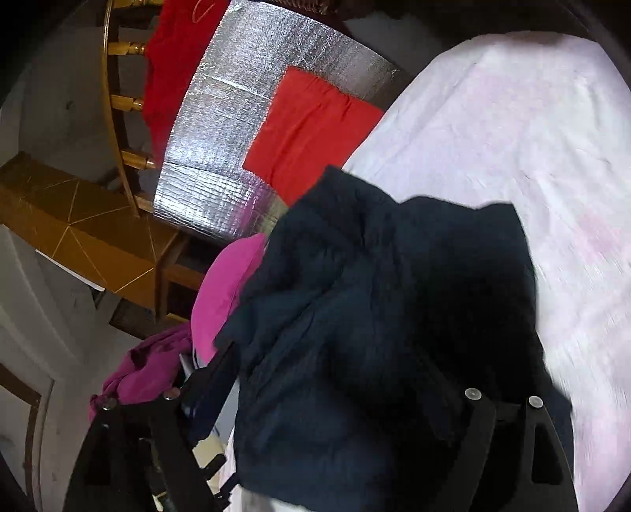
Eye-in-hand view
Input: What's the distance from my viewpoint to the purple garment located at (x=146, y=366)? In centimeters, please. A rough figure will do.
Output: 70
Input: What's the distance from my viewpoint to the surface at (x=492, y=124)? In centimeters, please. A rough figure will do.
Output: 16
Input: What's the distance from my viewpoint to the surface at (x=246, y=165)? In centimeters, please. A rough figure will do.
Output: 76
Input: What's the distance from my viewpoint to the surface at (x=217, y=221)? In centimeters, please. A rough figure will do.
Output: 94
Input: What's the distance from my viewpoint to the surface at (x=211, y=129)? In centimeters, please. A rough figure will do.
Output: 66
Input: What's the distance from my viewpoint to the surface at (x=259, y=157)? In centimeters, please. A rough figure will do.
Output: 71
